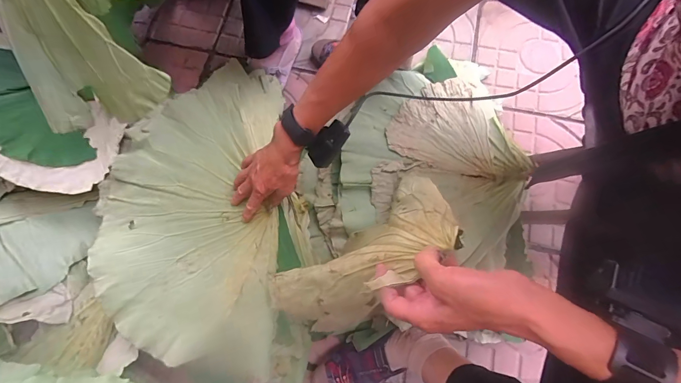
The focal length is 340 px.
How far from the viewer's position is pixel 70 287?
0.633m

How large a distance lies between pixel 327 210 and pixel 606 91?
0.461 metres

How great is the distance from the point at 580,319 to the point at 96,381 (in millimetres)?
491

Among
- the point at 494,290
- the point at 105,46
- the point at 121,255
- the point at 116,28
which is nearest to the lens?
the point at 494,290

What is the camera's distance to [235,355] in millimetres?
548

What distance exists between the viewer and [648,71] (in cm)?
32.9

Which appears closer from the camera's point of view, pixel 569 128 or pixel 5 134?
pixel 5 134

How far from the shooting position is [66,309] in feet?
2.026

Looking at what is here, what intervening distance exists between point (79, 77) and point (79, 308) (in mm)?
417

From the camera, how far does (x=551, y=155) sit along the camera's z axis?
0.623 meters

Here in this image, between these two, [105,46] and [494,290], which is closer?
[494,290]

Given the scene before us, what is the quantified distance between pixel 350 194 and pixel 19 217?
24.84 inches

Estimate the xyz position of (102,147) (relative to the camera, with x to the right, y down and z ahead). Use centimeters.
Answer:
(-46.5, -8.7, 66.8)

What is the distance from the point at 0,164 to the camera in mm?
597

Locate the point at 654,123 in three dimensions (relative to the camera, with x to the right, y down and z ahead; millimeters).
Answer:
(296, -64, 322)

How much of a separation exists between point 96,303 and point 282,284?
39.5 centimetres

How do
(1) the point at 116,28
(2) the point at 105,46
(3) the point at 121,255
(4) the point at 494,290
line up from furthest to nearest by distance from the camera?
(1) the point at 116,28 → (3) the point at 121,255 → (2) the point at 105,46 → (4) the point at 494,290

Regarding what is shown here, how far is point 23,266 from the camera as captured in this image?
2.002 feet

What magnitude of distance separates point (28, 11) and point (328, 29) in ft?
1.889

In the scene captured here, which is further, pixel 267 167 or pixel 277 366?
pixel 277 366

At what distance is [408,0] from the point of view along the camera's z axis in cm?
32.1

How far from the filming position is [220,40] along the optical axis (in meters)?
0.815

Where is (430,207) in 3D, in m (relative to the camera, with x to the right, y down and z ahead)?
(0.109, 0.020, 0.414)
